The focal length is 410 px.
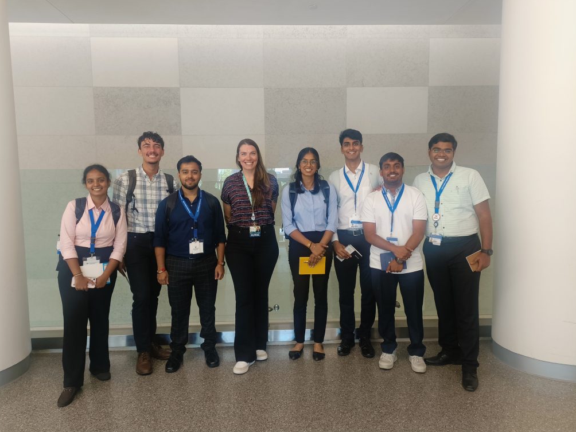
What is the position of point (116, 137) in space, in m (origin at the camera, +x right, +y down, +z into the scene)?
(-2.23, -1.02, 5.30)

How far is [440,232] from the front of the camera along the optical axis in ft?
10.8

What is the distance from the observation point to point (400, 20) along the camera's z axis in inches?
192

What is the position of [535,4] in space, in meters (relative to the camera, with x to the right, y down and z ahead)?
(1.93, -1.65, 3.19)

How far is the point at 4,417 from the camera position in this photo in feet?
9.35

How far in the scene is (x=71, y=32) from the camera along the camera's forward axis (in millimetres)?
5137

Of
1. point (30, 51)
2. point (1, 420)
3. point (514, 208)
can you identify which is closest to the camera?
point (1, 420)

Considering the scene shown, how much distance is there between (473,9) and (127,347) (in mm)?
5198

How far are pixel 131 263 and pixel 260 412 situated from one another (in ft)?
5.28

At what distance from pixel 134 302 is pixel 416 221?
8.10 ft

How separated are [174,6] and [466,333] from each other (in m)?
4.28

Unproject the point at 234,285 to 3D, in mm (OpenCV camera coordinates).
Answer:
(-461, 602, 3508)

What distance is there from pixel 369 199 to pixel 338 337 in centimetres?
154

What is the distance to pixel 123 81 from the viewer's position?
5236 mm

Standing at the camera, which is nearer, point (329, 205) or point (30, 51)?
point (329, 205)

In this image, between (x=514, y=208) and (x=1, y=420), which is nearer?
(x=1, y=420)

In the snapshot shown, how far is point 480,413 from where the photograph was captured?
2.81 m

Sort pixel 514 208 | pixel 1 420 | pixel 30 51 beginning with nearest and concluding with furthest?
pixel 1 420 → pixel 514 208 → pixel 30 51

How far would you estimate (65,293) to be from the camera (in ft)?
10.1

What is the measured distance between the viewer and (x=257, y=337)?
145 inches

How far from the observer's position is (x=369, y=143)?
17.9 feet

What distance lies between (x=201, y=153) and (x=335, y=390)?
3474mm

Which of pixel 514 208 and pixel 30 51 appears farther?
pixel 30 51
